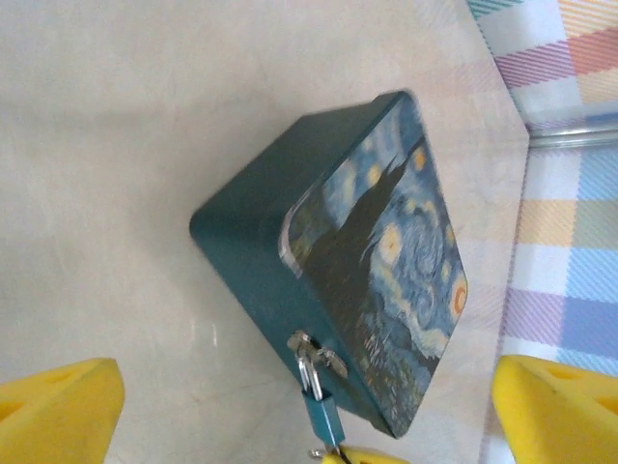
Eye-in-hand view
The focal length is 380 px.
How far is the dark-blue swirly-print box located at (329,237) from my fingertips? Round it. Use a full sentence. The straight-line distance between the gripper tips and the dark-blue swirly-print box is 8 centimeters.
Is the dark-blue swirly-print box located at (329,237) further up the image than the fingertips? Yes.
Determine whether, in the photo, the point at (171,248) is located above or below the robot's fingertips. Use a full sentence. In the photo, the point at (171,248) is above the robot's fingertips.
